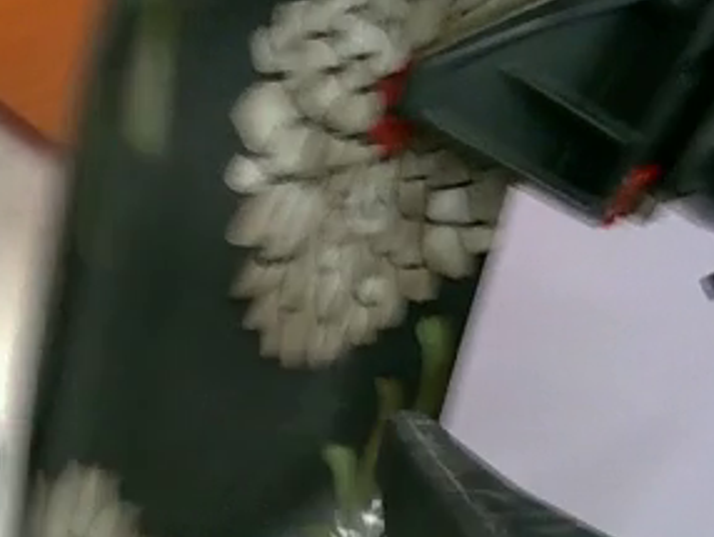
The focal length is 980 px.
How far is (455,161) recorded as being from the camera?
0.27m

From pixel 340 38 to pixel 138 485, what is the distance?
11.1 centimetres

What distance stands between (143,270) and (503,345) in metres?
0.73

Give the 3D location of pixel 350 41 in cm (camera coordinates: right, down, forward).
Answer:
(-0.2, -5.2, 23.1)

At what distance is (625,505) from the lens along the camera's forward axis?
899mm

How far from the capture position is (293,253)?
0.24m

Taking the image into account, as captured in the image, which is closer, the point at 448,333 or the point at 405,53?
the point at 405,53

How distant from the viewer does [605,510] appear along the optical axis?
0.91 meters

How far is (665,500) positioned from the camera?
88.8 centimetres

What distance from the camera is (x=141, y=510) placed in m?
0.19

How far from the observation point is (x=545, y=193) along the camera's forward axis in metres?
0.28

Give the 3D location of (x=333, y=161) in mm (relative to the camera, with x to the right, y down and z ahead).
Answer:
(-6, -26, 239)

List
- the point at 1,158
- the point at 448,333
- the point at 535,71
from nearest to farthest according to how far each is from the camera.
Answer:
the point at 535,71, the point at 448,333, the point at 1,158

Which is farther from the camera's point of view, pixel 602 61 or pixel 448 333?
pixel 448 333

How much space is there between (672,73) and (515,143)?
4.8 centimetres

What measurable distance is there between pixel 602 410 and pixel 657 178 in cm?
62.1

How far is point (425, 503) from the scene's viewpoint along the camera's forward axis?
122 mm

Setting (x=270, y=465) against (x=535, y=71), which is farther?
(x=535, y=71)

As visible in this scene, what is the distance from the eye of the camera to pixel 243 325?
22.5cm

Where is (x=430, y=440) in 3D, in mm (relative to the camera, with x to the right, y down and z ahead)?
(9, 22, 127)

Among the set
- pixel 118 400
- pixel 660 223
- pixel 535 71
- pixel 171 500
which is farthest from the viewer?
pixel 660 223

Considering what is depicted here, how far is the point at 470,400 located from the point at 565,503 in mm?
126

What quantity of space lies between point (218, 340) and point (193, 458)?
0.03 m
